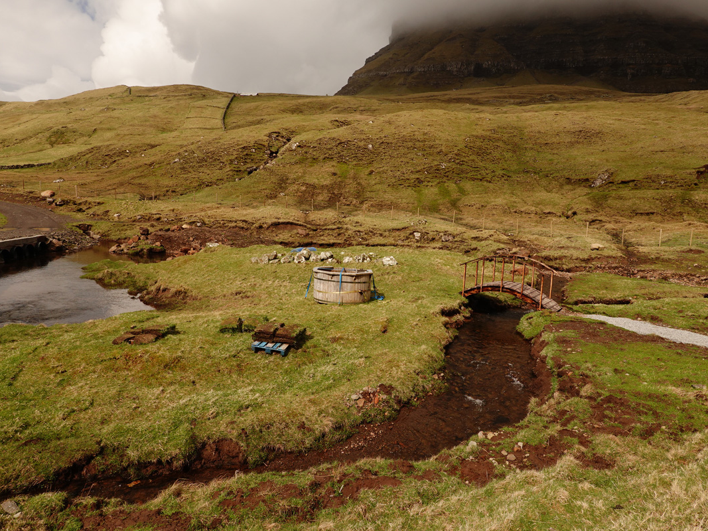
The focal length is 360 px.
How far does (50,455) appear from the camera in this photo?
12.1 metres

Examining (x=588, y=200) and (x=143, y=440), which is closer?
(x=143, y=440)

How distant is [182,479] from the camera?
1201 cm

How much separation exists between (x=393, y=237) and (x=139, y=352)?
143 ft

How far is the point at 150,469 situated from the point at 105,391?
5.09 meters

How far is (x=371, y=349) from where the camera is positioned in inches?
809

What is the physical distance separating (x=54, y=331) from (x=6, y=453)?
11.9 metres

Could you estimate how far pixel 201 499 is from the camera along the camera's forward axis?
10.2 meters

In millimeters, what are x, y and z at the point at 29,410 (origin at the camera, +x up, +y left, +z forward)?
(-5724, 12809, 13931)

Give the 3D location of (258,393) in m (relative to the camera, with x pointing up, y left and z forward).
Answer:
(-5.72, 4.29, 16.01)

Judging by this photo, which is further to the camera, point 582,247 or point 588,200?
point 588,200

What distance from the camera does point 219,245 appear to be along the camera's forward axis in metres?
45.9

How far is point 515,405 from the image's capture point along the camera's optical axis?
17.2m

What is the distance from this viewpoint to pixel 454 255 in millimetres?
43439

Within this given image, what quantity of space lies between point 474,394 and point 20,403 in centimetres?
1999

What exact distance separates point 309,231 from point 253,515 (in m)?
54.0

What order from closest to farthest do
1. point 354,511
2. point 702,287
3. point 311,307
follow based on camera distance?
point 354,511 → point 311,307 → point 702,287

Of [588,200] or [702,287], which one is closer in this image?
[702,287]

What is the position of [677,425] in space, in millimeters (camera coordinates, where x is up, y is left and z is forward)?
(-5683, -11488, 13029)

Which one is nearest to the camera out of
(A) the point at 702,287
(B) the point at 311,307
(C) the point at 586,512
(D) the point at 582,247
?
(C) the point at 586,512

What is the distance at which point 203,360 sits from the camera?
18.3 metres

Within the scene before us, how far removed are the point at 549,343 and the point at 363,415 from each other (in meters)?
13.1

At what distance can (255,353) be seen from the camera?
1932 centimetres
